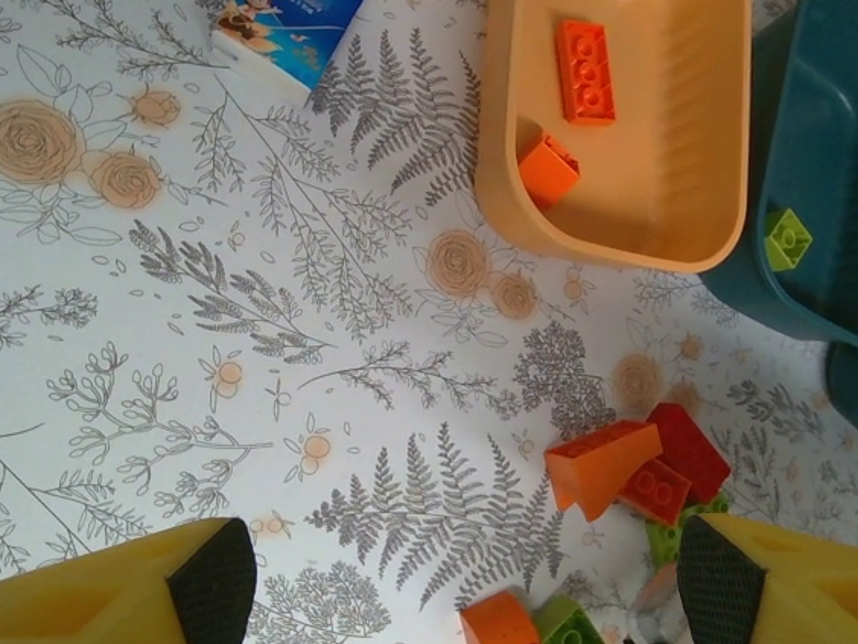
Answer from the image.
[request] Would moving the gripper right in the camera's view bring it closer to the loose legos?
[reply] yes
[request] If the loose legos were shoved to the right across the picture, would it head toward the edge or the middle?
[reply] the edge
